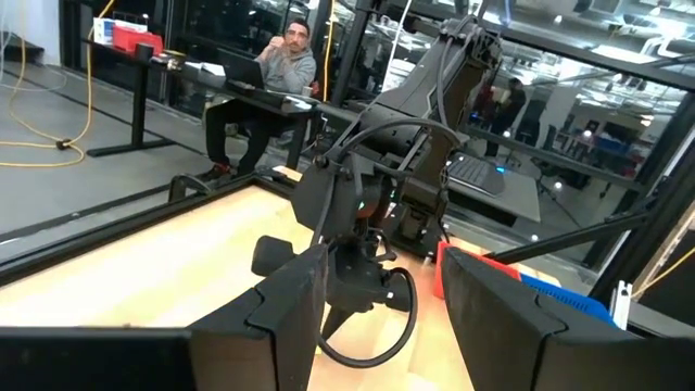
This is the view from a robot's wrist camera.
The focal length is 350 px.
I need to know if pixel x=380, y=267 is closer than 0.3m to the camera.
Nope
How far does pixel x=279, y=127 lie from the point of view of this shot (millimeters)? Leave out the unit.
2395
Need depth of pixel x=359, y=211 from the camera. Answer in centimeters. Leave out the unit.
30.7
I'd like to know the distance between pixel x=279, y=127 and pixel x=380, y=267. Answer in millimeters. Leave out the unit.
2169
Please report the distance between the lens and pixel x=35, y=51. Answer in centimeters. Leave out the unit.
386.0
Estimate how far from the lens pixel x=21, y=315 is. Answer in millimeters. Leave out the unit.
350
